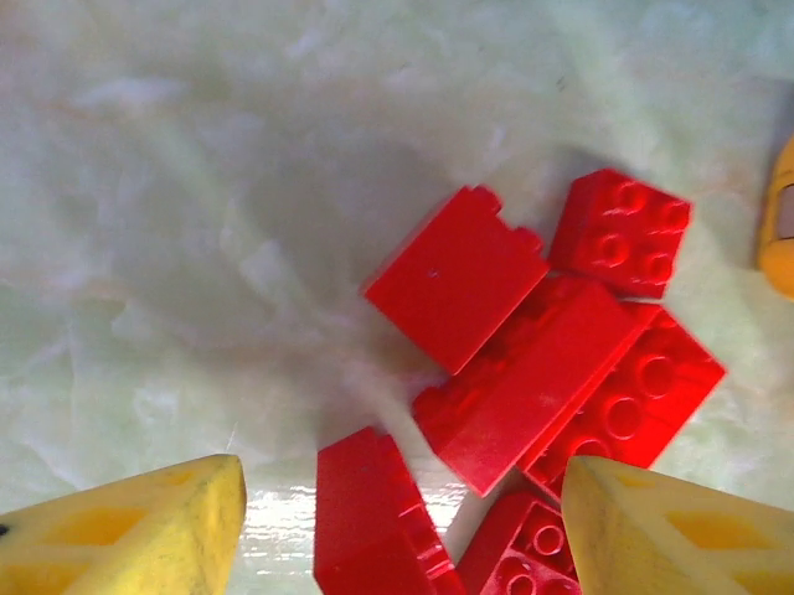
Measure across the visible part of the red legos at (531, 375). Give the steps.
Physical size ≈ 6.4 cm
Edge pixels: (442, 460), (614, 298)
Apparent size = √((614 − 442)² + (460 − 298)²) = 236 px
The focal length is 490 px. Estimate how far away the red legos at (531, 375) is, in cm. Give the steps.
Depth = focal length × physical size ÷ apparent size = 490 × 6.4 ÷ 236 = 13.3 cm
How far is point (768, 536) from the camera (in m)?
0.06
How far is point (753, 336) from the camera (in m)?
0.17
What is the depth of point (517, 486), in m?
0.16
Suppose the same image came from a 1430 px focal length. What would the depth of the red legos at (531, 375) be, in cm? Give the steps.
Depth = focal length × physical size ÷ apparent size = 1430 × 6.4 ÷ 236 = 38.8 cm
